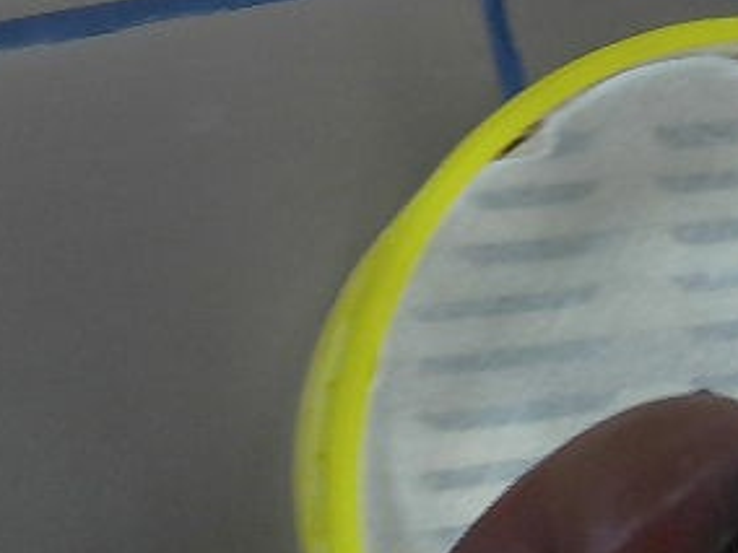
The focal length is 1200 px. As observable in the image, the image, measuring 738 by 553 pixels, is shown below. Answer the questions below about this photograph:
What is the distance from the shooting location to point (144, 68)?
0.396m

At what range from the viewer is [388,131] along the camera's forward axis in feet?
1.321

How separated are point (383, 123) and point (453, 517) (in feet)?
0.470

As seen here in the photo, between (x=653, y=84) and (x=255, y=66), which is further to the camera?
(x=255, y=66)

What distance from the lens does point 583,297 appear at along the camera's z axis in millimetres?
318

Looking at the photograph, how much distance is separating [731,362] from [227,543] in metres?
0.166

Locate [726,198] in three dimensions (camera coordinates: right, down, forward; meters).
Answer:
(0.098, -0.021, 0.321)

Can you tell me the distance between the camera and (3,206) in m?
0.387

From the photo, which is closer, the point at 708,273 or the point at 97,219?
the point at 708,273

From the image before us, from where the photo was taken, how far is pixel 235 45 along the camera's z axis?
39.9 centimetres

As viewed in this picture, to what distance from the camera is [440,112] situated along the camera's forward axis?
1.328ft

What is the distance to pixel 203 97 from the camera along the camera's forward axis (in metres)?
0.397

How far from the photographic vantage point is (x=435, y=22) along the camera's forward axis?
0.408 metres

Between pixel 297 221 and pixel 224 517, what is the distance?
95 millimetres

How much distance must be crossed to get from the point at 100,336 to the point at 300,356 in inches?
2.40

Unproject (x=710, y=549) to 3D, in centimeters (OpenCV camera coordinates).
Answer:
(4.3, 3.4, 14.9)

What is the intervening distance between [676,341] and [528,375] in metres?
0.041

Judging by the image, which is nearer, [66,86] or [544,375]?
[544,375]

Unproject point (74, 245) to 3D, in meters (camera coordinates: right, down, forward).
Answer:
(-0.090, -0.010, 0.389)

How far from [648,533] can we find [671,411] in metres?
0.024

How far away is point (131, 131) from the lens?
0.393 metres
